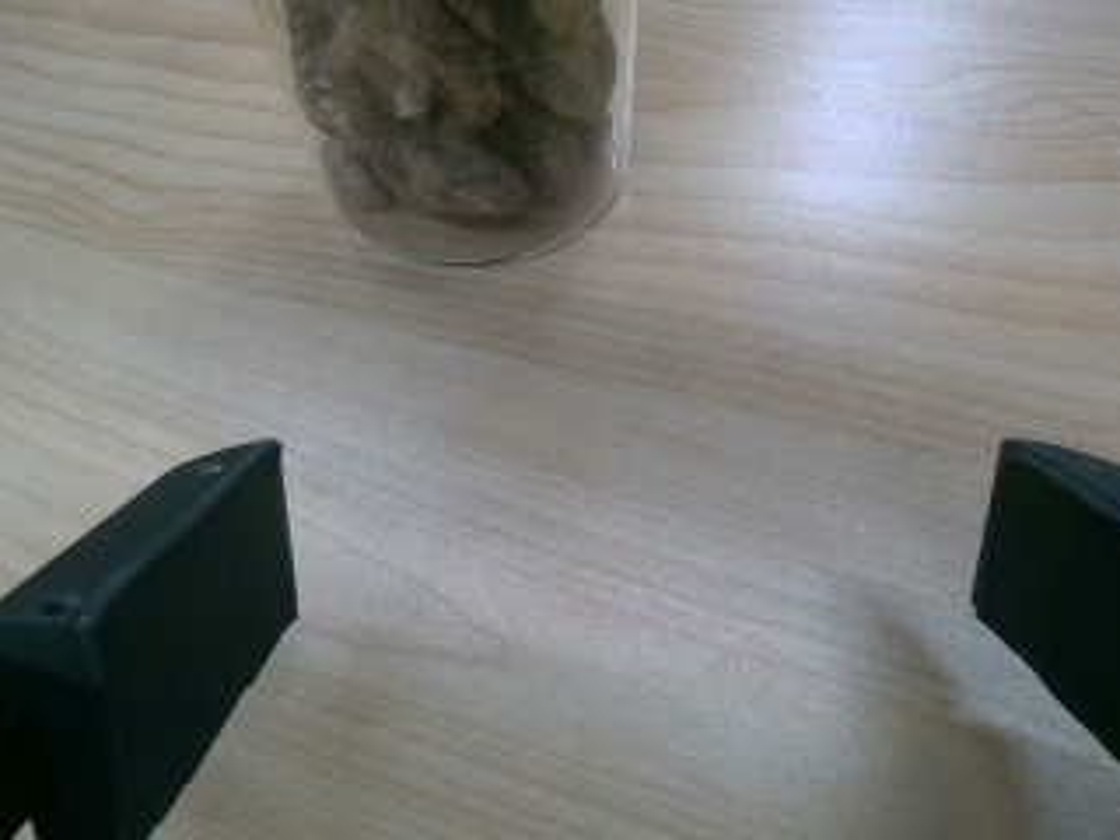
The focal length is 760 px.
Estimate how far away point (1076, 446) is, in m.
0.123
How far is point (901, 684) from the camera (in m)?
0.104
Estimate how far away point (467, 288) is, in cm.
14.4
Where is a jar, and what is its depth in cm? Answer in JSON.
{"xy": [460, 96], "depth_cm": 11.8}
